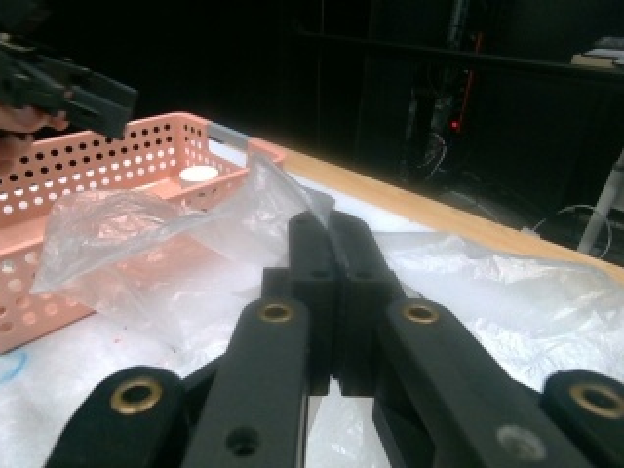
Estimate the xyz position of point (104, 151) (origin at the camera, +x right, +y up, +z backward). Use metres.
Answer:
(-0.240, 0.095, -0.475)

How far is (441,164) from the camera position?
6.539 feet

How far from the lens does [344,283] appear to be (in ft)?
0.270

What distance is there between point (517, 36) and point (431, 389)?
6.739 ft

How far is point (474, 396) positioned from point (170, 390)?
4.0 cm

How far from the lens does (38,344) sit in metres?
0.299

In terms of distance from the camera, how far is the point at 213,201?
14.36 inches

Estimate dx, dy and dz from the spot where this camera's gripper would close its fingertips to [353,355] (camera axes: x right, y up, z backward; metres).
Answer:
(0.005, -0.017, 0.030)

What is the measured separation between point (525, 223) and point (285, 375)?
187.2cm

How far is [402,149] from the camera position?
180.1 cm

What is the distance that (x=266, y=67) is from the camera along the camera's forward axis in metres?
1.360

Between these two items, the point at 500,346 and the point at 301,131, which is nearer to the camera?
the point at 500,346

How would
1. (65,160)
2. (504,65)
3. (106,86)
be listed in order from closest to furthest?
(106,86) → (65,160) → (504,65)

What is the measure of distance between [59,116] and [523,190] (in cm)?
178.1

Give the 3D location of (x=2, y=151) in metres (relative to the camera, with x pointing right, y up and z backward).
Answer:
(-0.230, 0.062, -0.301)

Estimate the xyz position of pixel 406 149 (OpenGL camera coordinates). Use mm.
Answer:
(399, 361, -1828)

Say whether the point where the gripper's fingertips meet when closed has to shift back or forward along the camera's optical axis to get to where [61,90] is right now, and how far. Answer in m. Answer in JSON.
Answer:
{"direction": "forward", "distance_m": 0.147}

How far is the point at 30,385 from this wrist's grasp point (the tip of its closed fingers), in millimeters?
263

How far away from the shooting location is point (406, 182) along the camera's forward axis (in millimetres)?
1942

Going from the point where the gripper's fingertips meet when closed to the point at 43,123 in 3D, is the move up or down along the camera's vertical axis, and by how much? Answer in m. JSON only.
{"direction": "up", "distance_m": 0.085}

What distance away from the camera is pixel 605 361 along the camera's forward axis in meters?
0.274

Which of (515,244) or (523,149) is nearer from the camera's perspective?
(515,244)

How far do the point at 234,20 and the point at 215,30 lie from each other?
7.5cm

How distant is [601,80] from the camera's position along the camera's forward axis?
883 mm

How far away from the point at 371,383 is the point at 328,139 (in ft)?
5.164

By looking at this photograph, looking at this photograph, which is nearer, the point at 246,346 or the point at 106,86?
the point at 246,346

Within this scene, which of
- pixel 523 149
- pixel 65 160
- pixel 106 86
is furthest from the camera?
pixel 523 149
